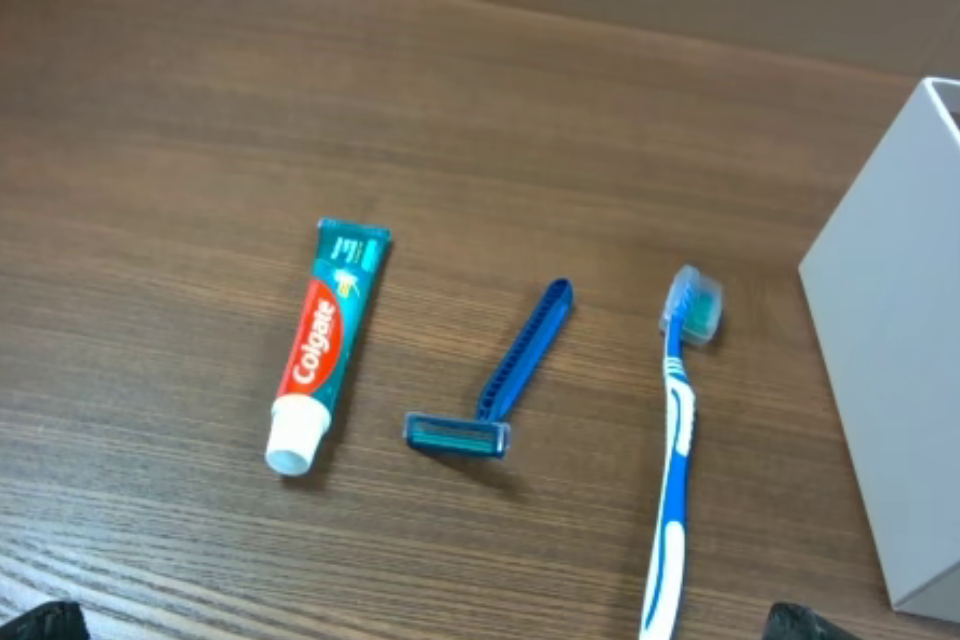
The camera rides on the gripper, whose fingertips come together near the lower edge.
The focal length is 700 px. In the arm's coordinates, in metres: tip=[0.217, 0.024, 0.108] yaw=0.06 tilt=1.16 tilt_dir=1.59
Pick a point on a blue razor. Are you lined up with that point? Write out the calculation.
Blue razor: at (476, 438)
Spot straight below the gripper: below the image
Offset right in the image ≈ 0.028 m
Offset up in the image ≈ 0.118 m
Image right, in the arm's axes = (cos(yaw), sin(yaw)) = (cos(0.06), sin(0.06)) = (0.998, 0.060)
Image up, in the arm's axes = (-sin(yaw), cos(yaw)) = (-0.060, 0.998)
Move = offset right × image right + offset up × image up = 0.028 × (0.998, 0.060) + 0.118 × (-0.060, 0.998) = (0.021, 0.119) m
New position = tip + move = (0.217, 0.024) + (0.021, 0.119) = (0.238, 0.143) m
Length of the move = √(0.021² + 0.119²) = 0.121 m
Lined up (within 0.02 m)? 0.121 ≥ 0.02, so no
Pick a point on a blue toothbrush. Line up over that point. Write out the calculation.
Blue toothbrush: at (692, 313)
Spot straight below the gripper: below the image
Offset right in the image ≈ 0.129 m
Offset up in the image ≈ 0.194 m
Image right, in the arm's axes = (cos(yaw), sin(yaw)) = (cos(0.06), sin(0.06)) = (0.998, 0.060)
Image up, in the arm's axes = (-sin(yaw), cos(yaw)) = (-0.060, 0.998)
Move = offset right × image right + offset up × image up = 0.129 × (0.998, 0.060) + 0.194 × (-0.060, 0.998) = (0.117, 0.201) m
New position = tip + move = (0.217, 0.024) + (0.117, 0.201) = (0.334, 0.225) m
Length of the move = √(0.117² + 0.201²) = 0.233 m
Lined up already (within 0.02 m)? 0.233 ≥ 0.02, so no
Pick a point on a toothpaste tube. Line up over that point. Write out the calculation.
Toothpaste tube: at (351, 246)
Spot straight below the gripper: below the image
Offset right in the image ≈ -0.026 m
Offset up in the image ≈ 0.221 m
Image right, in the arm's axes = (cos(yaw), sin(yaw)) = (cos(0.06), sin(0.06)) = (0.998, 0.060)
Image up, in the arm's axes = (-sin(yaw), cos(yaw)) = (-0.060, 0.998)
Move = offset right × image right + offset up × image up = -0.026 × (0.998, 0.060) + 0.221 × (-0.060, 0.998) = (-0.039, 0.219) m
New position = tip + move = (0.217, 0.024) + (-0.039, 0.219) = (0.178, 0.243) m
Length of the move = √((-0.039)² + 0.219²) = 0.222 m
Lined up already (within 0.02 m)? 0.222 ≥ 0.02, so no
